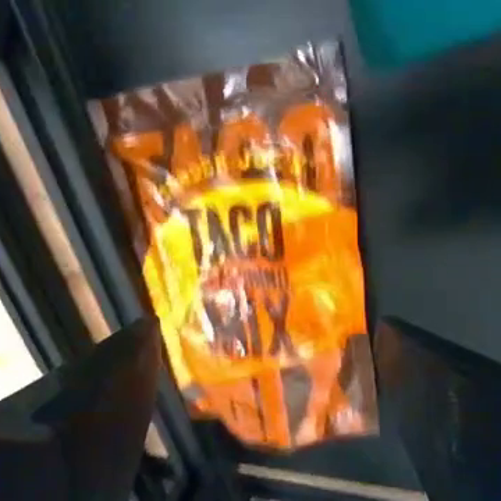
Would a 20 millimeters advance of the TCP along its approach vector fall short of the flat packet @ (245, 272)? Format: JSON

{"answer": true}

